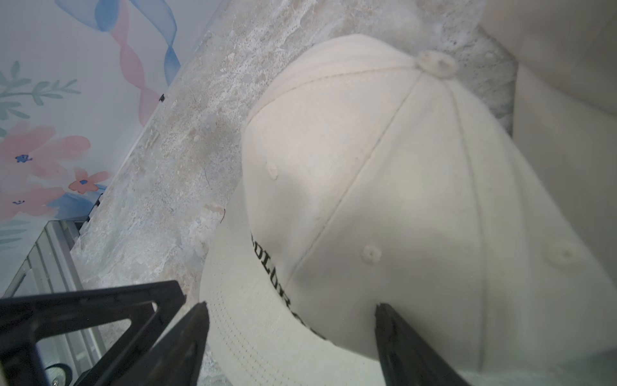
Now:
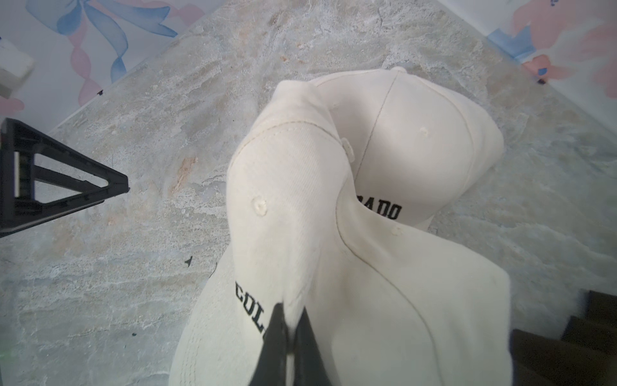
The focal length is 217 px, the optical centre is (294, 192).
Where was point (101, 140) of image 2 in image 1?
[184, 153]
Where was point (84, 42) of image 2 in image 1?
[129, 36]
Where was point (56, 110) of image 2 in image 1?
[121, 139]
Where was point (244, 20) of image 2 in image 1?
out of view
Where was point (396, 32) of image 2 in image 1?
out of view
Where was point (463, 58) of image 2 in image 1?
out of view
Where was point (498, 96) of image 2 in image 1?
out of view
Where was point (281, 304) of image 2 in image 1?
moved
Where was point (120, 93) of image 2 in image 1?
[188, 85]
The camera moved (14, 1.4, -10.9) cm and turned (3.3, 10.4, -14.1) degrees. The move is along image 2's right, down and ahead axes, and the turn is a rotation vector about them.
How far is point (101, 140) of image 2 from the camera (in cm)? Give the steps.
In image 1: (184, 153)
Lens distortion: small
Corrected for the turn = (184, 153) rotated by (-3.3, -10.4, 14.1) degrees = (144, 129)
Shift in x = 144 − 101 = 43 px
Pixels from centre = 144 − 294 = -150 px
Depth = (focal length × move right − pixels from centre × move ahead) / shift = (217 × 14 − (-150) × (-10.9)) / 43 = (3038 − 1635) / 43 = 1403 / 43 = 32.6 cm
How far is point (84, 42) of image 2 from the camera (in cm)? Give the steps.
In image 1: (129, 36)
Lens distortion: small, but non-square pixels can throw off triangulation
Depth ≈ 34.5 cm
